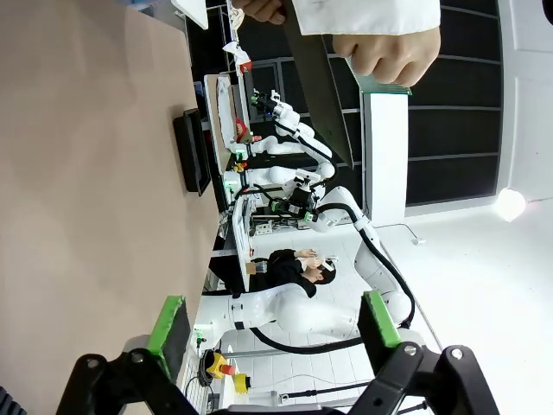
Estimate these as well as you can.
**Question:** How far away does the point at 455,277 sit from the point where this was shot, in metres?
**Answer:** 3.775 metres

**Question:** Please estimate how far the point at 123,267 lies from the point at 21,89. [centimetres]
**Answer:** 23.7 centimetres

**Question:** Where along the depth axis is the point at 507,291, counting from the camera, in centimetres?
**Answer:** 327.5 centimetres

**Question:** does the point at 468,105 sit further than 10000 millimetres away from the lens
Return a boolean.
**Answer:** false

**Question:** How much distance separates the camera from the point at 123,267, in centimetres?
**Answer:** 34.6 centimetres

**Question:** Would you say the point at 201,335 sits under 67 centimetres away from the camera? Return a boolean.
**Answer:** false

